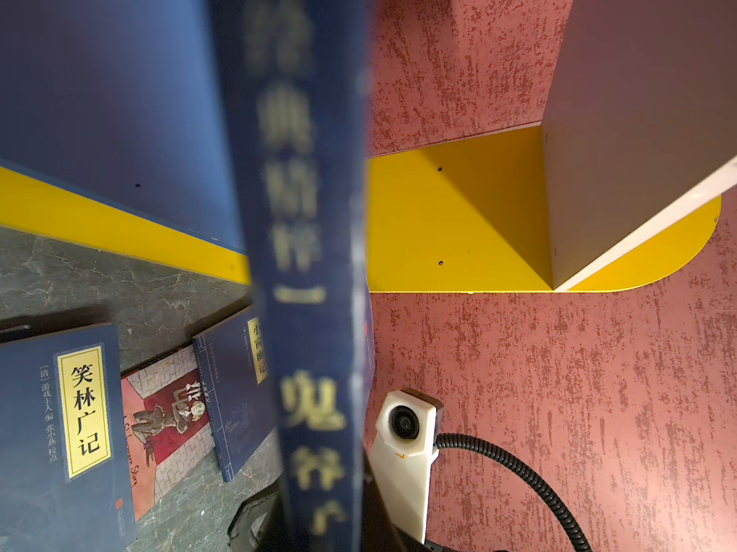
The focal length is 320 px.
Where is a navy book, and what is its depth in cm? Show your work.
Position in the image: (228, 343)
Edge pixels: (224, 321), (250, 455)
Apparent size = sqrt((250 - 224)^2 + (455 - 321)^2) = 136 px
Physical size: about 18.5 cm
Distance = focal length * physical size / apparent size = 320 * 18.5 / 136 = 43.5 cm
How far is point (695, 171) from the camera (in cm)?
12.2
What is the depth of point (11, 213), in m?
0.234
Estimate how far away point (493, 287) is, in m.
0.396
